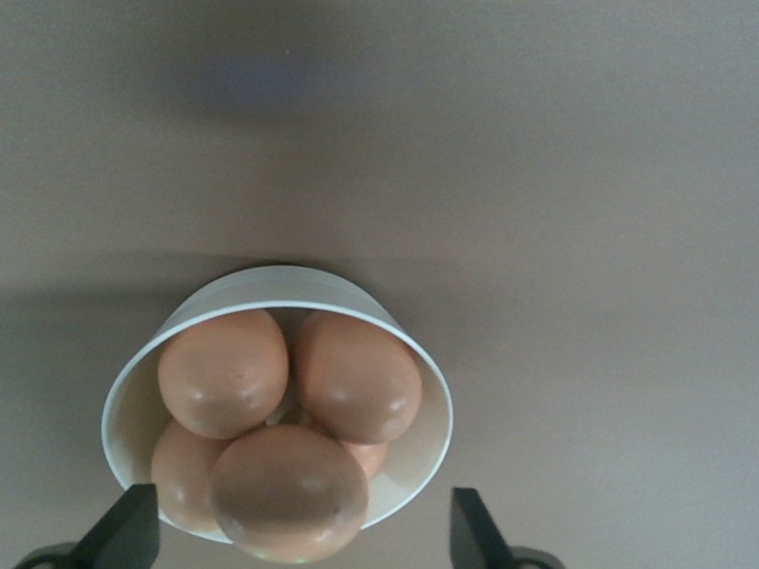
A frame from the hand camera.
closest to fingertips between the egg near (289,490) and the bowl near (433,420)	the egg
